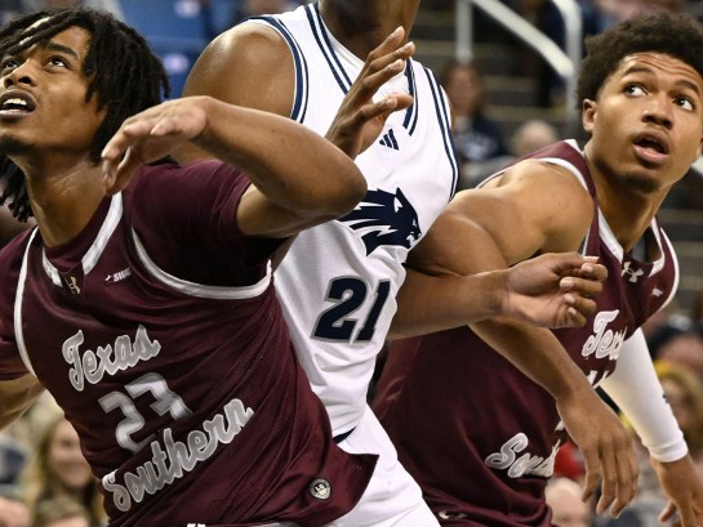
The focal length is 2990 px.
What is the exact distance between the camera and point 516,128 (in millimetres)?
20525

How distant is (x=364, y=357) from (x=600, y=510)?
26.5 inches

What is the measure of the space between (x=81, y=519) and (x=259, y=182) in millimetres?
5285

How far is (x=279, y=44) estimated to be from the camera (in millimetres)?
6734

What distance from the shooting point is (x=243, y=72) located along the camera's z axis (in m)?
6.59

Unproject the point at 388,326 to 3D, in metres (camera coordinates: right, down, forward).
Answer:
(0.09, 0.15, 7.00)

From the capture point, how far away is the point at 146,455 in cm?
610

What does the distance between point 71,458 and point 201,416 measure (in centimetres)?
558

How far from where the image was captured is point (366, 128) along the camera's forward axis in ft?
19.8

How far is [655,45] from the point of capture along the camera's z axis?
7.76 m

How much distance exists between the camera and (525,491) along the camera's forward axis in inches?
301

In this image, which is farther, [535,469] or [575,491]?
[575,491]

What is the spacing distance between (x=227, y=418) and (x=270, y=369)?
154 millimetres

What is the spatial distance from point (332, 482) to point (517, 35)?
13544 millimetres

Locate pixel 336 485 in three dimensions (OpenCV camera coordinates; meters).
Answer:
(-0.03, 0.47, 6.32)

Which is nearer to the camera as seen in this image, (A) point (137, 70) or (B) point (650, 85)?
(A) point (137, 70)

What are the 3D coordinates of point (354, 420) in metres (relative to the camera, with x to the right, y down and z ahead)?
(0.01, 0.36, 6.82)

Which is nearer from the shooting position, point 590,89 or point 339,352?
point 339,352

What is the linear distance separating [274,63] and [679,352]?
9397 mm

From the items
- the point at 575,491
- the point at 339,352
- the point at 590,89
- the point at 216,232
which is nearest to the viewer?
the point at 216,232

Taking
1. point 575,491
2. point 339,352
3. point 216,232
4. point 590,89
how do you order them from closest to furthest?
point 216,232 < point 339,352 < point 590,89 < point 575,491

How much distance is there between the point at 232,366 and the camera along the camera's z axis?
6.00 m

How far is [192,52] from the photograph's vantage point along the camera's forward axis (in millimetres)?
18254
